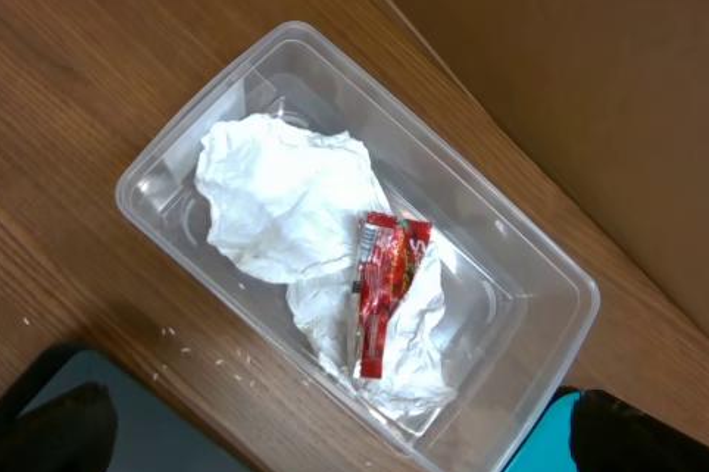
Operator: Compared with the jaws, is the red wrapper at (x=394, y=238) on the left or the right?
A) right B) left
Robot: A
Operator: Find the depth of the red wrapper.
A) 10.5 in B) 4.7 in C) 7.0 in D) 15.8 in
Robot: D
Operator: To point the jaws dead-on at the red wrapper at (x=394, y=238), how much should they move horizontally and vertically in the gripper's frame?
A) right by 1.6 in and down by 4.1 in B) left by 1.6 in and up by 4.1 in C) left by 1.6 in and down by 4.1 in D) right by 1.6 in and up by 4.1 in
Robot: A
